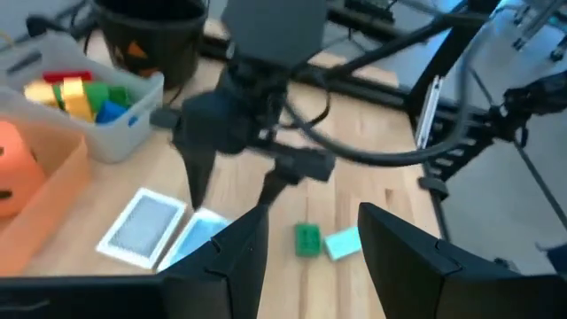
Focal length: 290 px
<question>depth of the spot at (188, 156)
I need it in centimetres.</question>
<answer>The camera is 27.3 centimetres from the spot at (188, 156).</answer>
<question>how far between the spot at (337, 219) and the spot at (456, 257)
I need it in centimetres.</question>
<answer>About 38.4 centimetres apart.</answer>
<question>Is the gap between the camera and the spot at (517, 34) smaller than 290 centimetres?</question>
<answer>no</answer>
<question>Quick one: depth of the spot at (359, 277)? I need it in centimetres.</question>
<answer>Estimated at 38.7 centimetres.</answer>
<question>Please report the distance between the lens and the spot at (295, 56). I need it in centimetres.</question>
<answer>18.1 centimetres or so.</answer>
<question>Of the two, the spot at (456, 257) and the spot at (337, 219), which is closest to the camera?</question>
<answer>Should be the spot at (456, 257).</answer>
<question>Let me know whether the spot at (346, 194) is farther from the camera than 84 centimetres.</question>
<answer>no</answer>
